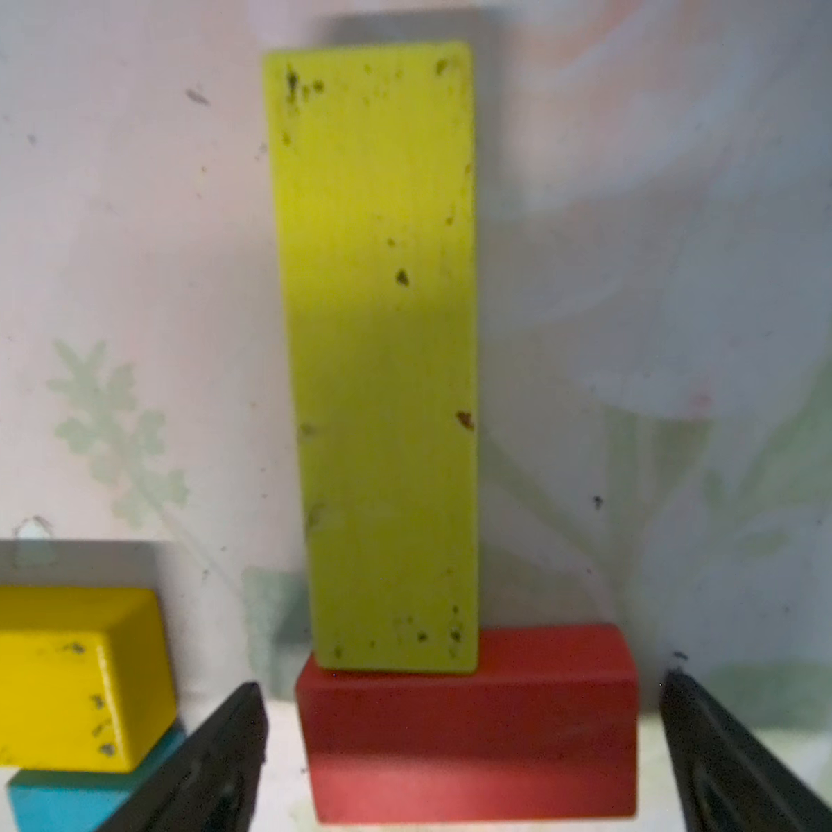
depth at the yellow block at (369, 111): 6.4 cm
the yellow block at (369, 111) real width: 2.8 cm
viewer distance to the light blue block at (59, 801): 9.3 cm
